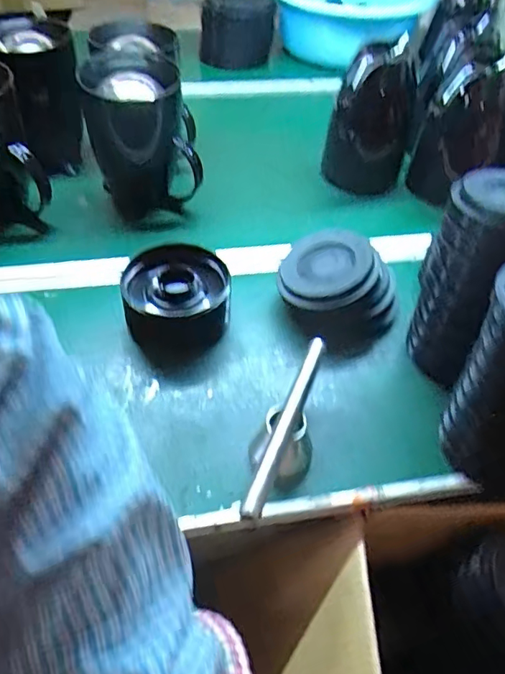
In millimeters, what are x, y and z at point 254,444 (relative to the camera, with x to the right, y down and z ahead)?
(2, 106, 522)

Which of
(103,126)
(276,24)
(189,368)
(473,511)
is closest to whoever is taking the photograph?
(473,511)

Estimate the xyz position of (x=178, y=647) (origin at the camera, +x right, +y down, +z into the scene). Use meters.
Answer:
(-0.032, 0.134, 0.229)

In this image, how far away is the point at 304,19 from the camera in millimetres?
1164

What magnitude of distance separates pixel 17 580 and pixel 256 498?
24.6 centimetres

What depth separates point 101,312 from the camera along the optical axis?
0.66 meters

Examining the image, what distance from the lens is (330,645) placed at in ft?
1.53

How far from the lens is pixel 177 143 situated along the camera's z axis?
729 mm

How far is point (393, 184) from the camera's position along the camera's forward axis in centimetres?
91.4

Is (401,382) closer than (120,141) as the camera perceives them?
Yes

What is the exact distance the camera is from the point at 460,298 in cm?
57.6

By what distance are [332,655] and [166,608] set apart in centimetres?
29.2

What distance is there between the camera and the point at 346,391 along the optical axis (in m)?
0.60

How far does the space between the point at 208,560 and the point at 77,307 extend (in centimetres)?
34.0

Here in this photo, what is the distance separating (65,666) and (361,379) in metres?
0.46

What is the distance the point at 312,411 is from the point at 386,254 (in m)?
0.31

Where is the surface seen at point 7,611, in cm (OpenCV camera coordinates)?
(-9.6, 10.8, 20.7)

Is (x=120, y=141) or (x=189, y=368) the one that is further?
(x=120, y=141)

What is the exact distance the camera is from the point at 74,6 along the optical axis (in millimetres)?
1632

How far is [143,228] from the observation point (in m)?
0.78

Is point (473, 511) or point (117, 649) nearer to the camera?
point (117, 649)

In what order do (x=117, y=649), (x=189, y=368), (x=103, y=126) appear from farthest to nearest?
(x=103, y=126)
(x=189, y=368)
(x=117, y=649)
